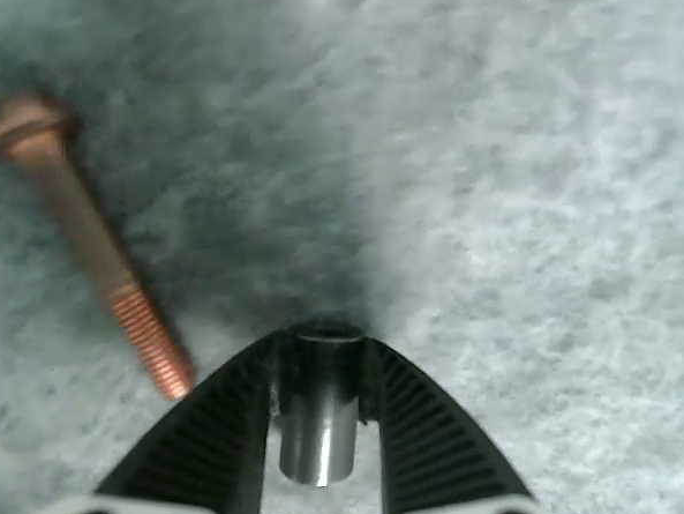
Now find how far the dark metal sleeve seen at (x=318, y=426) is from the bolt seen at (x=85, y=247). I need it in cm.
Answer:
I get 6.3 cm.
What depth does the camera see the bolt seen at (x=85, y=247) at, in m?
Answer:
Roughly 0.115 m from the viewpoint.
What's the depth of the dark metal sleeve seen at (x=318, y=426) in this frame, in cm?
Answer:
Around 11.0 cm.
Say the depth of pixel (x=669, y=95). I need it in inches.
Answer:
About 4.5 in from the camera.
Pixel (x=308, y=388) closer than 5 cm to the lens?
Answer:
no
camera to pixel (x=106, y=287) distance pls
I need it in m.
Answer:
Maybe 0.116 m.
